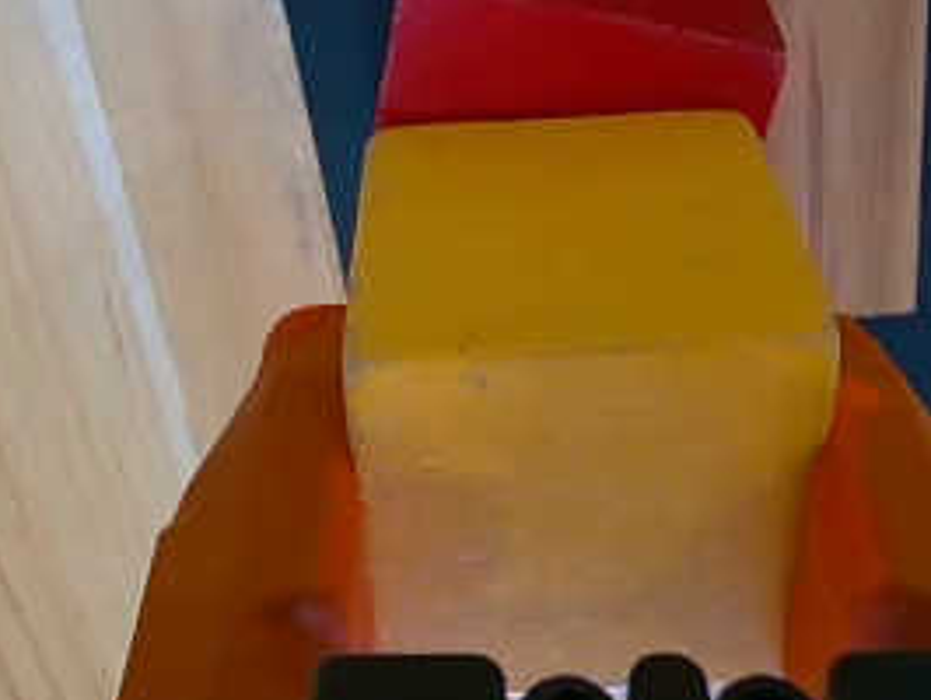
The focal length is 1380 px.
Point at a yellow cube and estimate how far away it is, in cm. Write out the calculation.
Pixel: (589, 344)
Edges: (348, 414), (833, 388)
Apparent size = √((833 − 348)² + (414 − 388)²) = 486 px
Real size ≈ 4.1 cm
Depth = focal length × real size / apparent size = 1380 × 4.1 / 486 = 11.6 cm
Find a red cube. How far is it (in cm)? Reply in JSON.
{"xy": [551, 5], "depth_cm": 13.6}
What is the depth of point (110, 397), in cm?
21.0
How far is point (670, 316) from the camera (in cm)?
11.6
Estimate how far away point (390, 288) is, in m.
0.120
